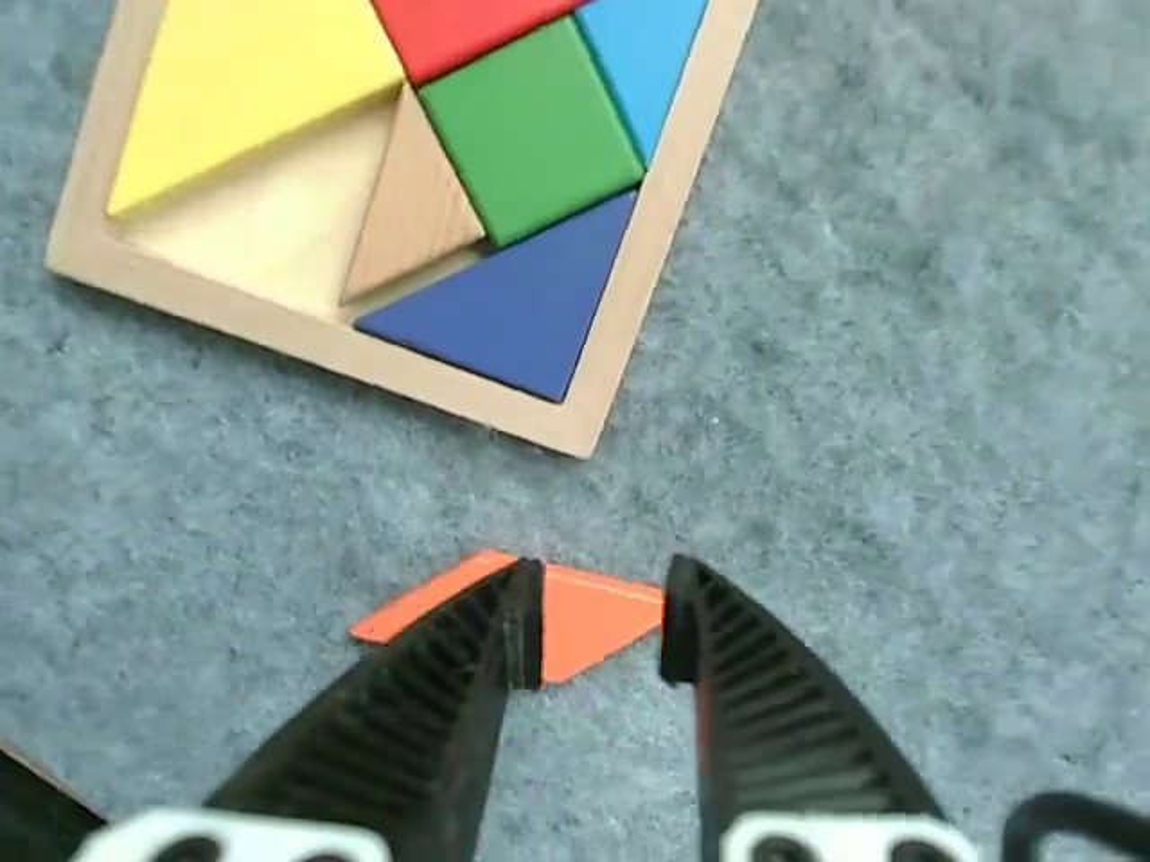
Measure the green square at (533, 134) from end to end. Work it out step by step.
Actual span ≈ 3.5 cm
Opposite edges: (492, 52), (573, 212)
Span in pixels = √((573 − 492)² + (212 − 52)²) = 179 px
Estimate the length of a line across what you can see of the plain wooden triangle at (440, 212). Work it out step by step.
Actual span ≈ 2.3 cm
Opposite edges: (373, 193), (480, 224)
Span in pixels = √((480 − 373)² + (224 − 193)²) = 111 px
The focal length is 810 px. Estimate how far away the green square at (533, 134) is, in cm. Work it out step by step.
Depth = focal length × actual span / span in pixels = 810 × 3.5 / 179 = 15.8 cm
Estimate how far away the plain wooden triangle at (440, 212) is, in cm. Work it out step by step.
Depth = focal length × actual span / span in pixels = 810 × 2.3 / 111 = 16.8 cm
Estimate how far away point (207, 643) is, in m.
0.184
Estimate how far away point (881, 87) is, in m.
0.175
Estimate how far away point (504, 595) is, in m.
0.115
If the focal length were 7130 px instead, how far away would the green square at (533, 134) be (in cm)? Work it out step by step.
Depth = focal length × actual span / span in pixels = 7130 × 3.5 / 179 = 139.4 cm
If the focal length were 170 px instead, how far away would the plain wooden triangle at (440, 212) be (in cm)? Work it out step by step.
Depth = focal length × actual span / span in pixels = 170 × 2.3 / 111 = 3.5 cm
